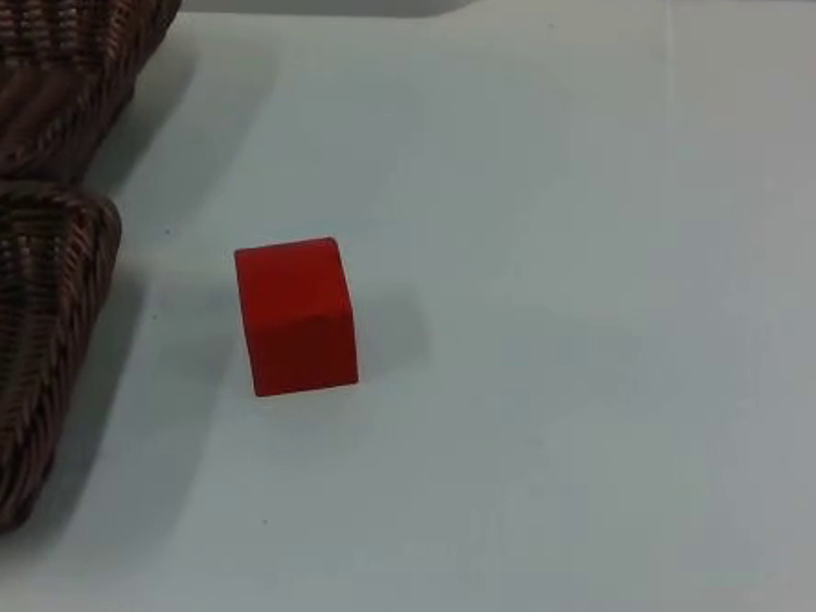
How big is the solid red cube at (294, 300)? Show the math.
Physical size ≈ 6.5 cm
Edges: (287, 245), (307, 388)
Apparent size = √((307 − 287)² + (388 − 245)²) = 144 px
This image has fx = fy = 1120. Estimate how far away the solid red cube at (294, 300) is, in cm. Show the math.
Distance = focal length × physical size / apparent size = 1120 × 6.5 / 144 = 50.6 cm
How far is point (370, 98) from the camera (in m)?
0.67
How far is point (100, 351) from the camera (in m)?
0.54
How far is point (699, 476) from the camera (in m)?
0.47
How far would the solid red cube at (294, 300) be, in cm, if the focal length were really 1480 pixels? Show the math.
Distance = focal length × physical size / apparent size = 1480 × 6.5 / 144 = 66.8 cm
